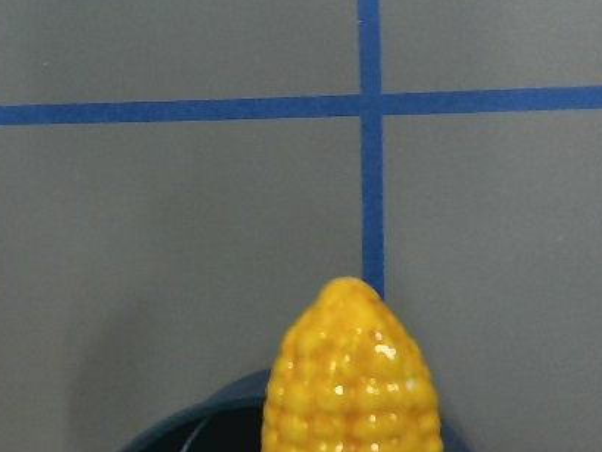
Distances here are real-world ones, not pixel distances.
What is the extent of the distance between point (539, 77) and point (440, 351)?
5.14 inches

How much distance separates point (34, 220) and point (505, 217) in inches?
9.06

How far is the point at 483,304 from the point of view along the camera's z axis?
30.8cm

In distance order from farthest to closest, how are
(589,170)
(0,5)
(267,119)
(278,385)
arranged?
(0,5) > (267,119) > (589,170) > (278,385)

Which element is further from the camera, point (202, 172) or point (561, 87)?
point (202, 172)

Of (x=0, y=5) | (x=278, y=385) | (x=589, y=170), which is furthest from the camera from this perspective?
(x=0, y=5)

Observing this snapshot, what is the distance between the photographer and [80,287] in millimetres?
340

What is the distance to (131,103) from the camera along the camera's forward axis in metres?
0.334

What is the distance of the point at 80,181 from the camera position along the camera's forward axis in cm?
33.9

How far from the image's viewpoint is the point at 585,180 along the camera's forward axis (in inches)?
11.81

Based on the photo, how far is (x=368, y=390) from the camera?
131mm

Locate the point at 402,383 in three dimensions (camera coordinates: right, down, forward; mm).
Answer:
(20, 30, 133)

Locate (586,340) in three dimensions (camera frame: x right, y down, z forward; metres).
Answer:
(0.125, 0.050, 0.301)

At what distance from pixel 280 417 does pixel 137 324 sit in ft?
0.699

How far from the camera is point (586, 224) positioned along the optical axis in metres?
0.300

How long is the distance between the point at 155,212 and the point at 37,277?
71mm

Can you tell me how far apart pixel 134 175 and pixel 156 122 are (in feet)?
0.093

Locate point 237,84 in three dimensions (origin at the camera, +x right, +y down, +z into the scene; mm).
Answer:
(-31, -68, 325)

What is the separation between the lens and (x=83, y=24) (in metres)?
0.338

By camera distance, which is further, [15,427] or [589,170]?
[15,427]

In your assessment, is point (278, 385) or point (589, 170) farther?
point (589, 170)

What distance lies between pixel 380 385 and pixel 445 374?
19.0 centimetres

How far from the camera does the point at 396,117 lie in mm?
313
